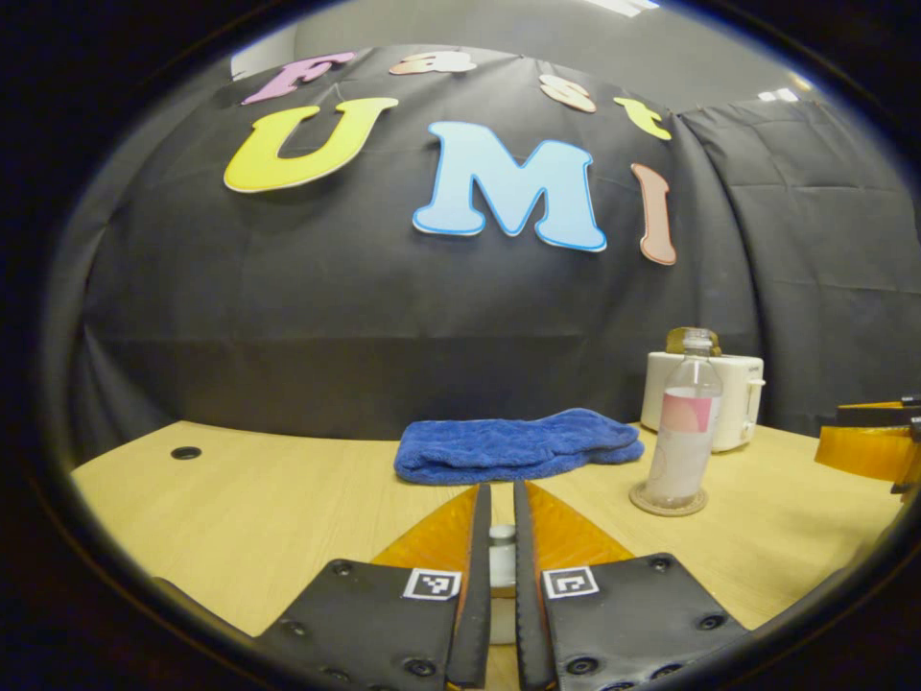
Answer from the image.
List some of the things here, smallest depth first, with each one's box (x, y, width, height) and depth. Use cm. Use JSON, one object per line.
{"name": "clear bottle", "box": [642, 329, 80, 180], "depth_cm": 23.1}
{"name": "blue towel", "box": [395, 408, 249, 77], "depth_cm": 35.0}
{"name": "blue letter M", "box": [413, 122, 193, 130], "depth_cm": 51.4}

